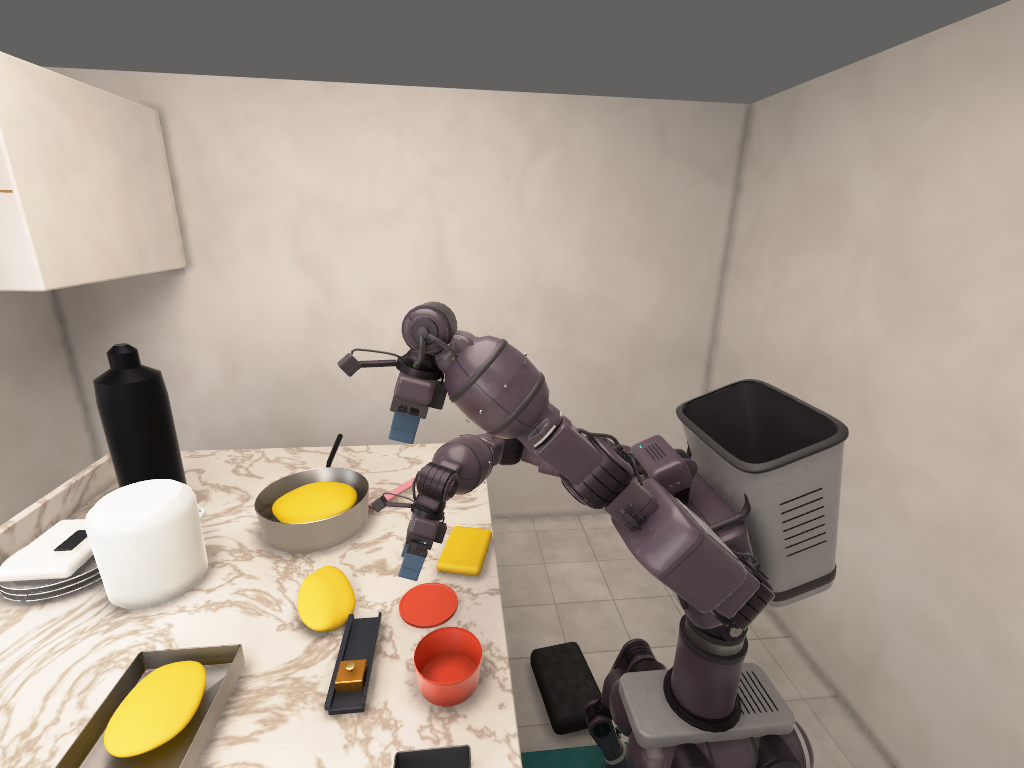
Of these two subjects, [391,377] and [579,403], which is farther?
[579,403]

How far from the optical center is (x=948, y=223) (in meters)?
1.499

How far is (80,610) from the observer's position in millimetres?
1215

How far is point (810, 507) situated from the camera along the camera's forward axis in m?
0.949

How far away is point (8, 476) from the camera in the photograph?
2.148m

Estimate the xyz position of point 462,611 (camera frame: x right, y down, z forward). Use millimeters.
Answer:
(-126, 581, 1238)

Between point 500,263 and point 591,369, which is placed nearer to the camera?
point 500,263

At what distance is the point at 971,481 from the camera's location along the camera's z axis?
144.3cm

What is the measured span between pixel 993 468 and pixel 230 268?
10.201 ft

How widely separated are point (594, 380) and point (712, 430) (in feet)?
5.428

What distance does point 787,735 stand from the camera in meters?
1.245

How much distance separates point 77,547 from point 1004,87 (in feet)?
9.295

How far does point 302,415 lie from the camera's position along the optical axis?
2736 mm

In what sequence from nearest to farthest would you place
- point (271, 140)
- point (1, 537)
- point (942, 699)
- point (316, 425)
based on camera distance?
point (1, 537) → point (942, 699) → point (271, 140) → point (316, 425)

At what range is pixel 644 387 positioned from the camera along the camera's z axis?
2.920m

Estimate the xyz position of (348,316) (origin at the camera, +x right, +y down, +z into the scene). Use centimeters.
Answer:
(-87.5, -36.1, 259.3)

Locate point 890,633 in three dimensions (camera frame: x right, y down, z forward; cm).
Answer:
(134.7, 88.8, 172.4)

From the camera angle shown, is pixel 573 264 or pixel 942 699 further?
pixel 573 264

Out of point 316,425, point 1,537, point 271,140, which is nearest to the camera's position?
point 1,537

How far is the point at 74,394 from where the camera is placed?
8.286 ft

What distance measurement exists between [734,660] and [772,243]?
1.918 meters

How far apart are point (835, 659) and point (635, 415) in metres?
1.475

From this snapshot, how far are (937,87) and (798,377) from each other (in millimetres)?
1111
